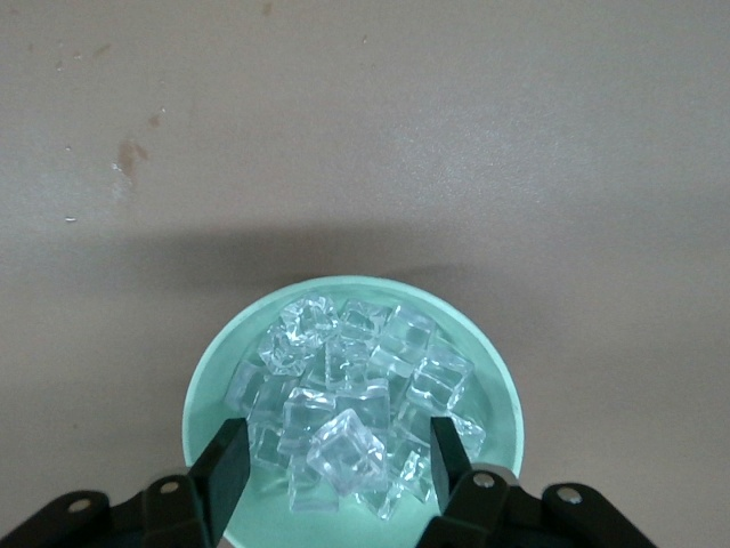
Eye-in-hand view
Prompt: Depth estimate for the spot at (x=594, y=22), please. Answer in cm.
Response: Around 19.7 centimeters

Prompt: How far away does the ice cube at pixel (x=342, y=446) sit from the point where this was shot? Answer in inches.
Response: Around 8.1 inches

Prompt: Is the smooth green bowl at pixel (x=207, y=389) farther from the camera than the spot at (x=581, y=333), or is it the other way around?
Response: The spot at (x=581, y=333)

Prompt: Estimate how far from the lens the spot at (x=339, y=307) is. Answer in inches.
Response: Around 7.5 inches

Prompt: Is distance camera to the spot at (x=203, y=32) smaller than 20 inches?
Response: Yes

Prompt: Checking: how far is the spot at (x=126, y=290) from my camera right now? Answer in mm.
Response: Around 221 millimeters

